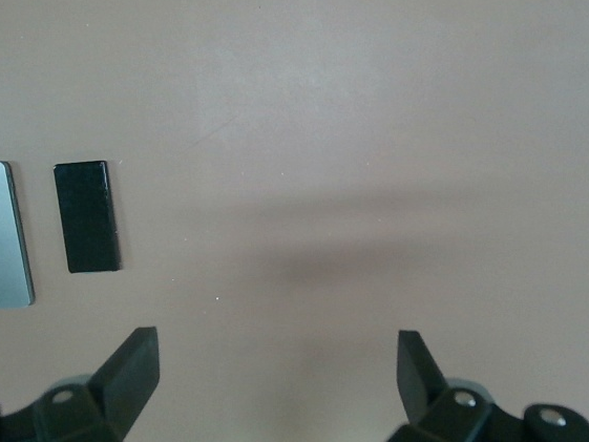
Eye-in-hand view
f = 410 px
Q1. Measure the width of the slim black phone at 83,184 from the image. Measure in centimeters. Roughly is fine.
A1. 8 cm

